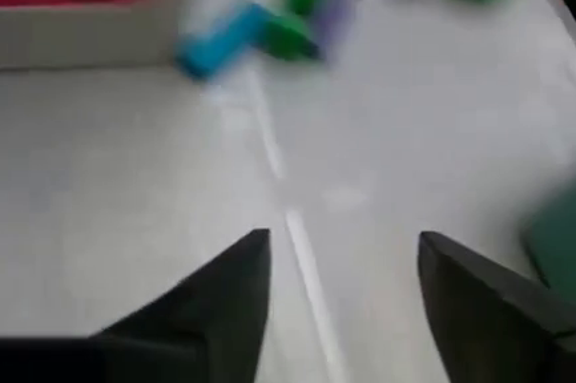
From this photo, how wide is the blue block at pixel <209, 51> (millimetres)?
26 millimetres

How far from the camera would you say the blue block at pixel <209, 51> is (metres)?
0.298 metres

